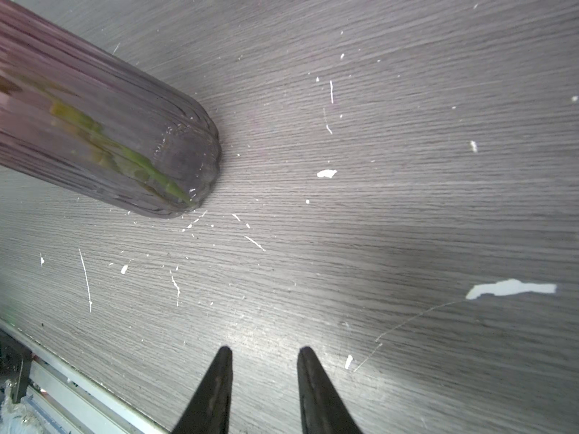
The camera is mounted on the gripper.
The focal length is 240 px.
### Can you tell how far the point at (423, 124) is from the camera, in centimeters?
Around 15.6 centimeters

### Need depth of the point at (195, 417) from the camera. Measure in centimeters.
Around 5.8 centimeters

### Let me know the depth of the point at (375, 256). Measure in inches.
Around 6.2 inches

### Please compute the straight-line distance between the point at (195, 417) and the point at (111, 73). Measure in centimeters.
Around 17.5 centimeters

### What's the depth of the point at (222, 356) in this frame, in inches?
Around 3.2 inches

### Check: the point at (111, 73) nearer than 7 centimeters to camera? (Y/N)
N

